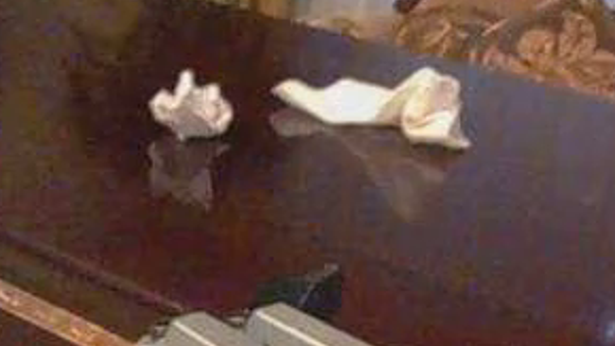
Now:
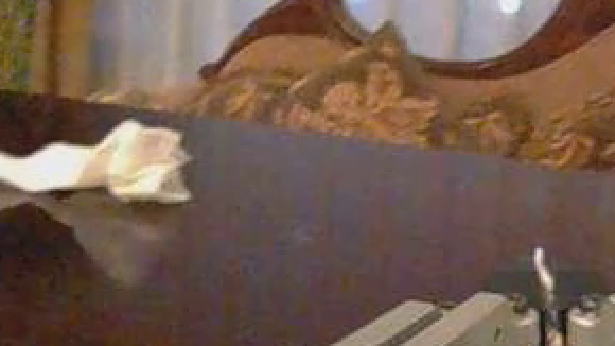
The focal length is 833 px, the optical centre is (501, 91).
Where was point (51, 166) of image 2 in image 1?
[348, 101]
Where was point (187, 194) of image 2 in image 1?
[467, 141]
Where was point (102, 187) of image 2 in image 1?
[395, 127]
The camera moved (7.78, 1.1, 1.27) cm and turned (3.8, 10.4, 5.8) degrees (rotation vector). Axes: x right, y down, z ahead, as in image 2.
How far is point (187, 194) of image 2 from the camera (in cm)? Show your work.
Same point in image 1: (467, 141)
Lens distortion: small
Without the rotation = (467, 141) rotated by (-3.8, -10.4, -5.8) degrees = (321, 210)
Shift in x = 321 − 187 = 134 px
Pixels from centre = 321 − 501 = -180 px
Depth = (focal length × move right − pixels from centre × move ahead) ÷ shift = (833 × 7.78 − (-180) × 1.27) ÷ 134 = (6480.74 − (-228.6)) ÷ 134 = 6709.34 ÷ 134 = 50.1 cm
